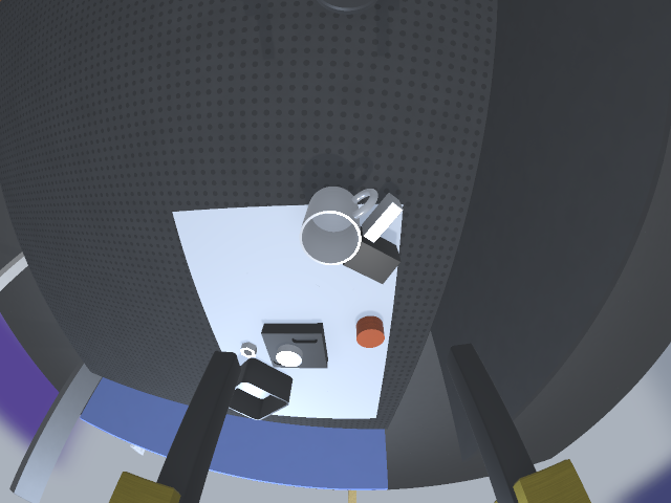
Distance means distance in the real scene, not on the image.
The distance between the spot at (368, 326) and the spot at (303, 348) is 139 millimeters.
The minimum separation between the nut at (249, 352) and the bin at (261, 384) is 21 millimeters.
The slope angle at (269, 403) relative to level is 90 degrees.
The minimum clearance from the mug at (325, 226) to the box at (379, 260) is 8 millimeters.
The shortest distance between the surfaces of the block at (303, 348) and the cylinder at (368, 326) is 64 millimeters.
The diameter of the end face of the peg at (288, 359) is 52 millimeters.
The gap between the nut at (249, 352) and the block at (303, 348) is 35 millimeters.
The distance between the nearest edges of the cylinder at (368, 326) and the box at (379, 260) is 111 millimeters.
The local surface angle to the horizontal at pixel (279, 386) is 90 degrees.
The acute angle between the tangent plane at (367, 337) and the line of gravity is 90 degrees.
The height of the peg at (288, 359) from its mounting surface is 17 millimeters.
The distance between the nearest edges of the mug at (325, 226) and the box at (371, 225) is 11 millimeters.
